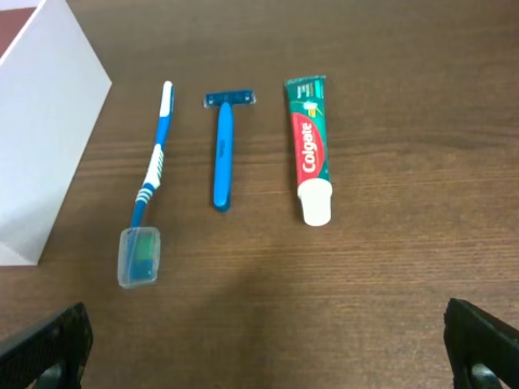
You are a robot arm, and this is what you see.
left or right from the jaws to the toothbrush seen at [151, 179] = left
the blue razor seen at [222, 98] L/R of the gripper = left
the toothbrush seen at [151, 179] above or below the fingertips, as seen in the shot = above
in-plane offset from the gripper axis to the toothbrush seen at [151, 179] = left by 7.7 centimetres, down by 2.4 centimetres
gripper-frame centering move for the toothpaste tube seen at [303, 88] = right by 3.5 centimetres, up by 3.1 centimetres
